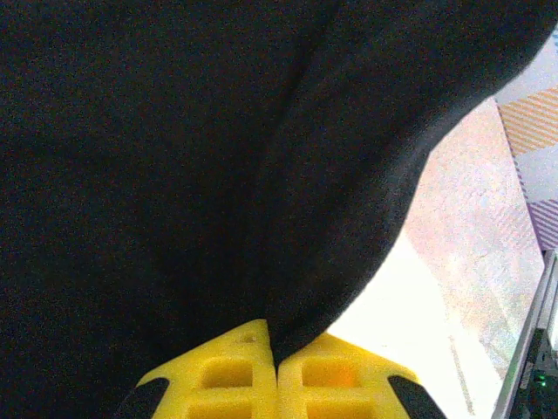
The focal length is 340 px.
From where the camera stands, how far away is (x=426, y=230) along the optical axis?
288 millimetres

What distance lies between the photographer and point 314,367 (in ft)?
0.23

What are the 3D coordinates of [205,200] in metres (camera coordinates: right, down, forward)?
(-0.026, -0.004, 0.129)

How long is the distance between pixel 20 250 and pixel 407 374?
0.10 meters

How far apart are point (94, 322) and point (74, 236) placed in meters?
0.03

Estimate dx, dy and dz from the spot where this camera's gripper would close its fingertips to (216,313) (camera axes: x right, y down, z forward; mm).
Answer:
(-21, 1, 28)

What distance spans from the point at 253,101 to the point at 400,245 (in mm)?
169

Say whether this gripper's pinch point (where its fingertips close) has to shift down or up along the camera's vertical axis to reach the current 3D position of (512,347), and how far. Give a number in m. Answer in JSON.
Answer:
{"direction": "down", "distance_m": 0.116}

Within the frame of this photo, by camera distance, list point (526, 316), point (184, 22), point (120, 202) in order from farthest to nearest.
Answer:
point (526, 316), point (184, 22), point (120, 202)

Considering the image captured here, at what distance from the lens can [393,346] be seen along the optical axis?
8.96 inches

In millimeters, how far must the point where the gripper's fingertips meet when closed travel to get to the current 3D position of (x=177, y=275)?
45

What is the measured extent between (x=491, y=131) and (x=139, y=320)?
51.8cm

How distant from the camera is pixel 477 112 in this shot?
44.2 centimetres

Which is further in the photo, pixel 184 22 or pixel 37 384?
pixel 184 22

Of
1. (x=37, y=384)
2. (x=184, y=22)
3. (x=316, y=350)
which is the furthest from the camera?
(x=184, y=22)

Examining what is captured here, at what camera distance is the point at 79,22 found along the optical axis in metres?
0.12

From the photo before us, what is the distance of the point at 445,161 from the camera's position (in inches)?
13.39

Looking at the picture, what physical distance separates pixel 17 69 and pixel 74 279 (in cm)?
6.8

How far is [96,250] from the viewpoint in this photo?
0.11m

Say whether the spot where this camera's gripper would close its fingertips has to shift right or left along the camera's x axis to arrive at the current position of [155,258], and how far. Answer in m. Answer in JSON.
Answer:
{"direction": "left", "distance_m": 0.041}

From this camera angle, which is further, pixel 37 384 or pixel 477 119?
pixel 477 119

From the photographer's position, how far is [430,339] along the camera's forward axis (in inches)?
10.24

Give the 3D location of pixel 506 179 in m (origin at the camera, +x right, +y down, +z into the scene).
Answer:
(0.327, -0.044, 0.475)

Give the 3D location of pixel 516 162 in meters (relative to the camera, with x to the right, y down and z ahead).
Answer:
(0.415, -0.082, 0.580)

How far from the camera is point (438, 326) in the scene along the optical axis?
27.3 cm

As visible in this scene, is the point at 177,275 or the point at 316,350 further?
the point at 177,275
